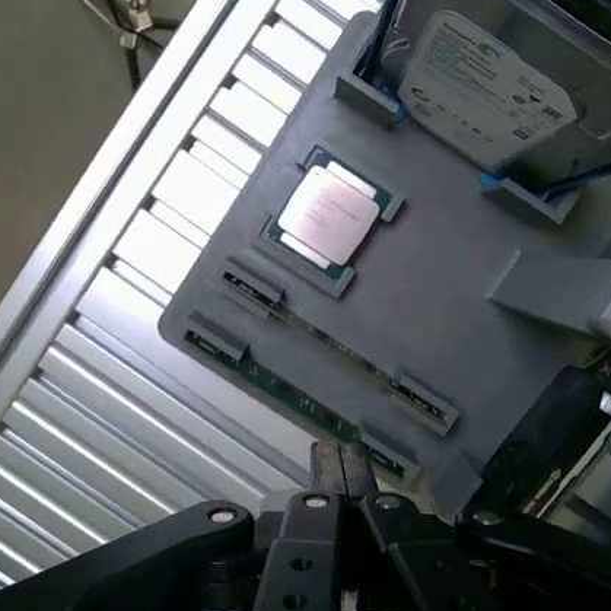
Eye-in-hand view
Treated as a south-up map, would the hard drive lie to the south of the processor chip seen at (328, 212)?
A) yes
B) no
A
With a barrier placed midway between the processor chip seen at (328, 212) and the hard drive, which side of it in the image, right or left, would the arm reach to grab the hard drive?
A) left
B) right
B
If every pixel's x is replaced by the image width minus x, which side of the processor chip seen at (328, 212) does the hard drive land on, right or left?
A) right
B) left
B
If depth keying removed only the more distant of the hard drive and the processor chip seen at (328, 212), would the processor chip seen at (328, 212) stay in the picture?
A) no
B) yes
A
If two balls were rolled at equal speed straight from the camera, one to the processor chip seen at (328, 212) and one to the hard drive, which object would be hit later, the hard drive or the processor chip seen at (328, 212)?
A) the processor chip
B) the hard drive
A
